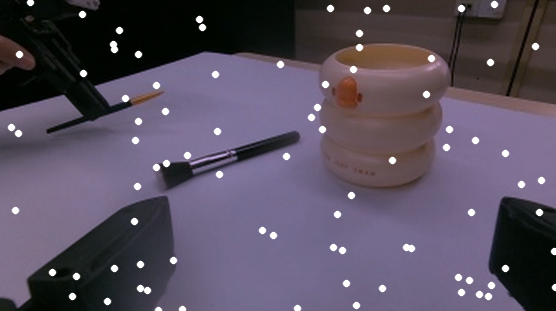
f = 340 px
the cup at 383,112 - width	97 millimetres
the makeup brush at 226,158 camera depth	329 millimetres
